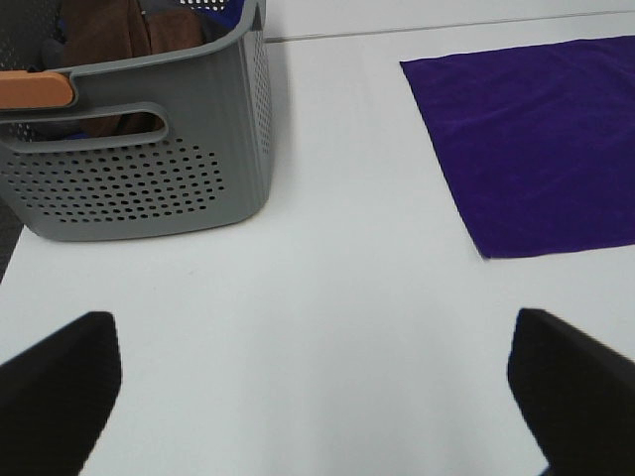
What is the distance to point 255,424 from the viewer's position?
35.0 cm

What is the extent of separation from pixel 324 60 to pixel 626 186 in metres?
0.379

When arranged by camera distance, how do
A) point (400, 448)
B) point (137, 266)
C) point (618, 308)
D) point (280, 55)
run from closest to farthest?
point (400, 448) < point (618, 308) < point (137, 266) < point (280, 55)

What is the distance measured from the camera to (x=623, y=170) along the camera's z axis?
0.485 metres

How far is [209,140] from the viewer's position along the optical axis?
0.388 metres

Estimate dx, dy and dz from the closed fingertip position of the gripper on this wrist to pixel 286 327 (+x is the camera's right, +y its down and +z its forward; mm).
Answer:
(-24, 59, 279)

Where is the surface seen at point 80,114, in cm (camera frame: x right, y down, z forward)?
(-16.4, -7.1, 34.4)

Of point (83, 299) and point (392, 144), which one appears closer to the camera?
point (83, 299)

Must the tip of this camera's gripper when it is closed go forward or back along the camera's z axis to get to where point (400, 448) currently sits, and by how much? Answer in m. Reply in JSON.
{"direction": "forward", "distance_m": 0.214}

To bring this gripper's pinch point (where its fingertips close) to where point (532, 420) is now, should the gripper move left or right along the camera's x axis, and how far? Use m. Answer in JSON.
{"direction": "right", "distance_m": 0.049}

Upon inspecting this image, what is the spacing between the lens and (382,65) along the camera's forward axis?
0.634 m

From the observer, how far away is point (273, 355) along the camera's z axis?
0.384 meters

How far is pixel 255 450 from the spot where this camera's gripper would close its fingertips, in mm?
258

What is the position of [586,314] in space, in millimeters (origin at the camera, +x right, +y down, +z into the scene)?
(215, 78, 392)

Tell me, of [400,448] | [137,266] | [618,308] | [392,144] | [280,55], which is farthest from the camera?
[280,55]

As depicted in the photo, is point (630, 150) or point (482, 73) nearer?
point (630, 150)

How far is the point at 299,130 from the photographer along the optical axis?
561mm

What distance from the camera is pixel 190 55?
32.7cm

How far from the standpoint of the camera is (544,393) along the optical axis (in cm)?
10.7

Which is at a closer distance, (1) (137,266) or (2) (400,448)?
(2) (400,448)

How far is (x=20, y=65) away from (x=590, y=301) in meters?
0.585

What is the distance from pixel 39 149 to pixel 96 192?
59 mm

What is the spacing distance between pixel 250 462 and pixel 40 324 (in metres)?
0.217

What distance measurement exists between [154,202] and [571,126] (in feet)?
1.435

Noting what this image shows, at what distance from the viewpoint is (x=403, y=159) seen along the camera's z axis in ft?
1.706

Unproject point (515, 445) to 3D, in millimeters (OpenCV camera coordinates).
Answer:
(134, 154, 332)

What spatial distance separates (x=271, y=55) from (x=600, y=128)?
409mm
